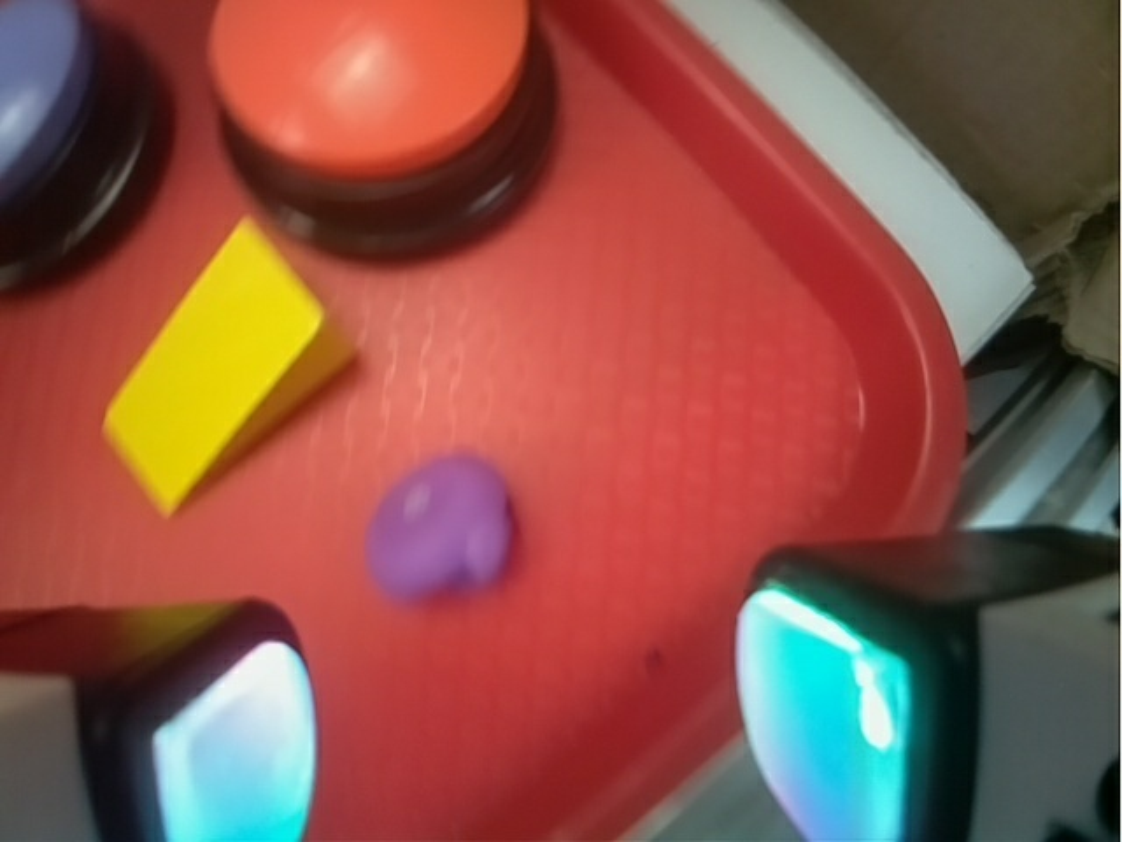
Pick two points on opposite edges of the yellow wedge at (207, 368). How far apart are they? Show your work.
Actual span: about 3.4 cm
Edge pixels: (167, 321), (266, 435)
Apparent span = sqrt((266 - 167)^2 + (435 - 321)^2) = 151 px
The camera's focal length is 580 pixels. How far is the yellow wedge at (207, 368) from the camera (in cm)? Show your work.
Depth = focal length * actual span / apparent span = 580 * 3.4 / 151 = 13.1 cm
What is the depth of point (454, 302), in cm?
14.9
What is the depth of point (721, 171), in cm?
15.3
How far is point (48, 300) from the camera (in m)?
0.146
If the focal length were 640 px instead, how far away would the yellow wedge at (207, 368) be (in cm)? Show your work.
Depth = focal length * actual span / apparent span = 640 * 3.4 / 151 = 14.4 cm
